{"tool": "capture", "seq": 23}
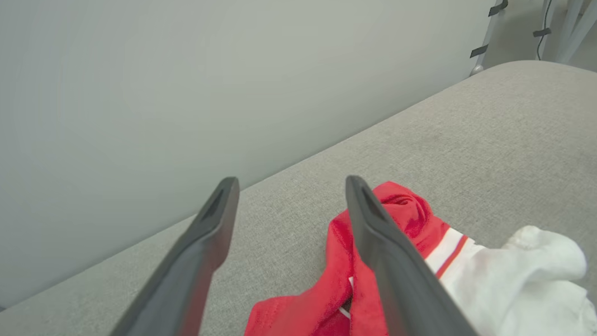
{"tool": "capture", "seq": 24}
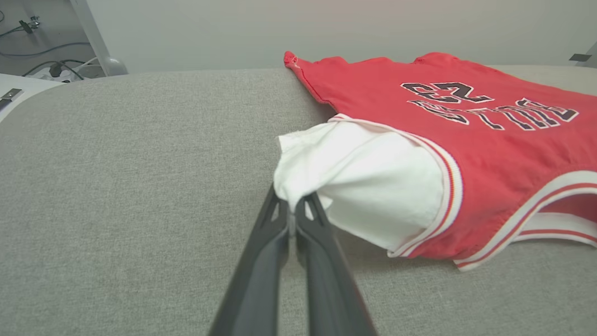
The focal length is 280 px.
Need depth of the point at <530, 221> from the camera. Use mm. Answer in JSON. {"estimate_mm": 243}
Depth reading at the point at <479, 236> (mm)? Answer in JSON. {"estimate_mm": 205}
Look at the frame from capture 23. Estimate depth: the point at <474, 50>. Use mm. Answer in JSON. {"estimate_mm": 630}
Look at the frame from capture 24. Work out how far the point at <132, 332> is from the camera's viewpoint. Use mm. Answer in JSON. {"estimate_mm": 174}
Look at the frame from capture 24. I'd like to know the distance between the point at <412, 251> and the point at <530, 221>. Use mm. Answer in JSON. {"estimate_mm": 148}
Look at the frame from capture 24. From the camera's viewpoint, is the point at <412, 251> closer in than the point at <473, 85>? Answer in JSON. {"estimate": true}
